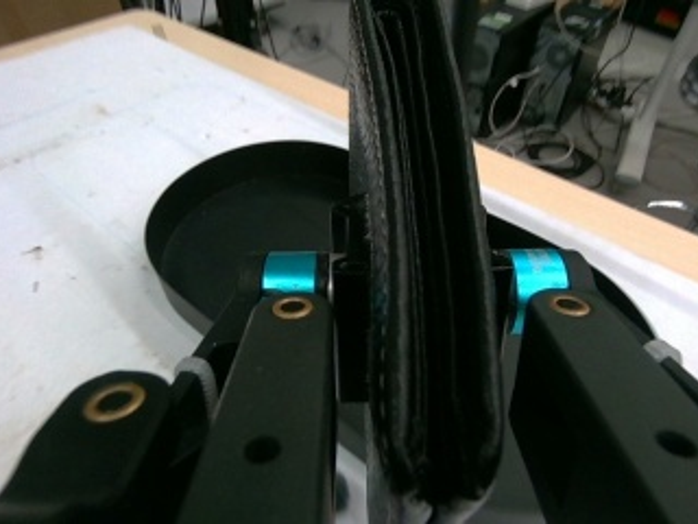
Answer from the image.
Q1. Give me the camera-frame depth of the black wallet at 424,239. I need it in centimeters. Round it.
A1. About 8 cm from the camera.

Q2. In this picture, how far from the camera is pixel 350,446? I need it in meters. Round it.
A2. About 0.21 m.

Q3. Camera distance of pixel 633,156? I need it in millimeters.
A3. About 1326 mm.

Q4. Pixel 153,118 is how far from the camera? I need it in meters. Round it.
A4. Somewhere near 0.42 m.

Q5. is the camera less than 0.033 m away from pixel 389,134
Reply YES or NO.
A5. NO

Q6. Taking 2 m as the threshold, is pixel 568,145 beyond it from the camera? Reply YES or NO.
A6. NO

